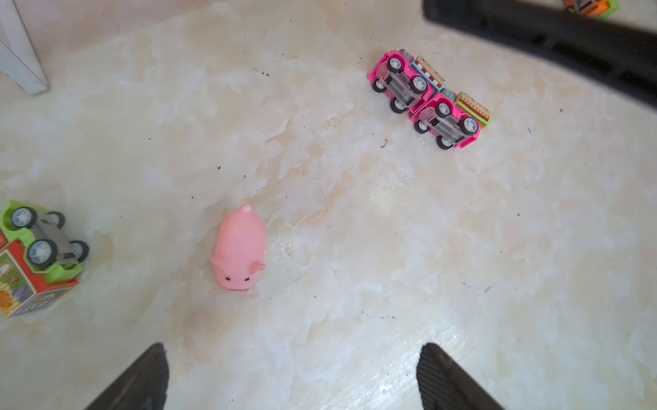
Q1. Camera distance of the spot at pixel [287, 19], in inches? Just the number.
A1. 10

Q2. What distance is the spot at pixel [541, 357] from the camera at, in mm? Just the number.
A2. 249

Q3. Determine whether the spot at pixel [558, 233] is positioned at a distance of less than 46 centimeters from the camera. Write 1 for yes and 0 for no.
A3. 1

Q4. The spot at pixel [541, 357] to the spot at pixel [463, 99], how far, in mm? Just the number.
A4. 188

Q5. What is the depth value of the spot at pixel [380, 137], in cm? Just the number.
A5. 25

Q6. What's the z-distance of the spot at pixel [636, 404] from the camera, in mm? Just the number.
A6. 264

